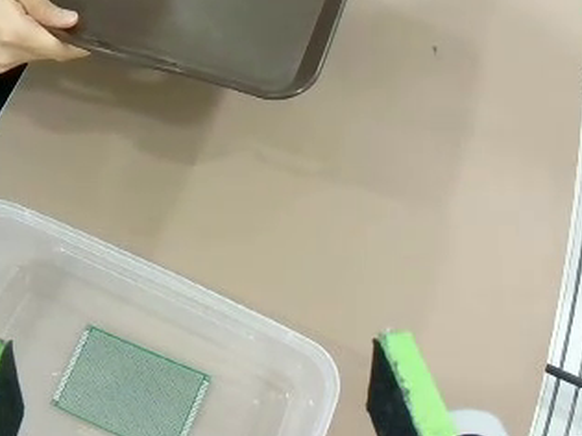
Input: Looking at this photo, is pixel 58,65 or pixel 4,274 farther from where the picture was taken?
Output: pixel 58,65
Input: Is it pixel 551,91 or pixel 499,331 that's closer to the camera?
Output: pixel 499,331
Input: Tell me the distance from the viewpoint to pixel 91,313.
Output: 570 millimetres
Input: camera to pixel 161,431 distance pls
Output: 541 millimetres
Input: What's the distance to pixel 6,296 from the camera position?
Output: 564 millimetres
